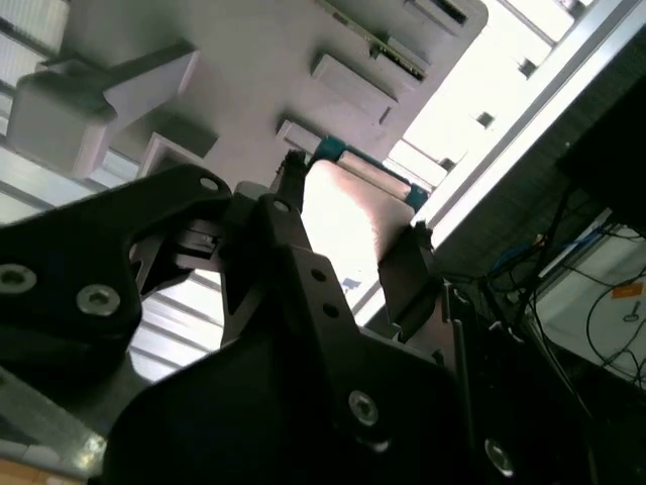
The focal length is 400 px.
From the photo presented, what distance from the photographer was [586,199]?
121.5 centimetres

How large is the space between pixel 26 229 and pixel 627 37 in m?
0.33

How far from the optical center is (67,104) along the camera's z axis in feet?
0.44

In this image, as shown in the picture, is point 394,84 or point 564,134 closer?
point 394,84

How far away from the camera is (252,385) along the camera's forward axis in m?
0.07

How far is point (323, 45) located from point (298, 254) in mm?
202

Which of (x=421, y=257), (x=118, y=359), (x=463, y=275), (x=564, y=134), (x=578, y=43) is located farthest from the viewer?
(x=463, y=275)

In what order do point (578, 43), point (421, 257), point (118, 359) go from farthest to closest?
1. point (578, 43)
2. point (421, 257)
3. point (118, 359)

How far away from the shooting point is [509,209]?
125.8 centimetres

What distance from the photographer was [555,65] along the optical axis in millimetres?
258

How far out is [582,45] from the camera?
25.2 centimetres

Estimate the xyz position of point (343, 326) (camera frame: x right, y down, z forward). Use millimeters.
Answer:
(4, 16, 76)

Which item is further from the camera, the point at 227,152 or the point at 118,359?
the point at 227,152

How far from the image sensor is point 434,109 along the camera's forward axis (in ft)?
0.90

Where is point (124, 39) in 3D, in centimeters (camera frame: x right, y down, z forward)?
(-12.3, -12.6, 24.9)

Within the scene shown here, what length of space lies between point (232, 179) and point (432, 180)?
0.492 ft

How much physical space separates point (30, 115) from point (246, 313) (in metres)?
0.11

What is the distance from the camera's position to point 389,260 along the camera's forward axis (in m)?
0.15

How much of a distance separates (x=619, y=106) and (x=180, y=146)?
1.24 meters

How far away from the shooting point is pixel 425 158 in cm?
29.4

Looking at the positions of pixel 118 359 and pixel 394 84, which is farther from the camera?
pixel 394 84

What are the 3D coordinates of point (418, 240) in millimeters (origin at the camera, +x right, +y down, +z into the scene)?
(34, 0, 141)

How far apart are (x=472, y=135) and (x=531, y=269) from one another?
1.14m
